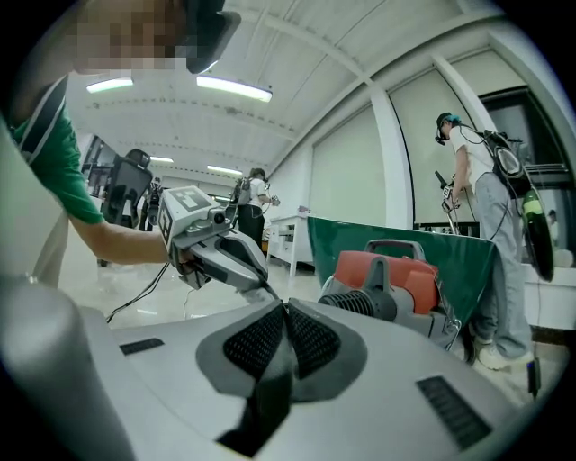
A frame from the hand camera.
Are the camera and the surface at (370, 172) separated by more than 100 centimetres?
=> Yes
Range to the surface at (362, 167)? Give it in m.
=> 1.560 metres
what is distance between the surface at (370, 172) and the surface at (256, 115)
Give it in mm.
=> 2467 millimetres
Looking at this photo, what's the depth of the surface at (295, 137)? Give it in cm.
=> 269.5 centimetres
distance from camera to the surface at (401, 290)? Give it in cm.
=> 15.4 centimetres
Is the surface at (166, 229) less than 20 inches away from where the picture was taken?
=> Yes
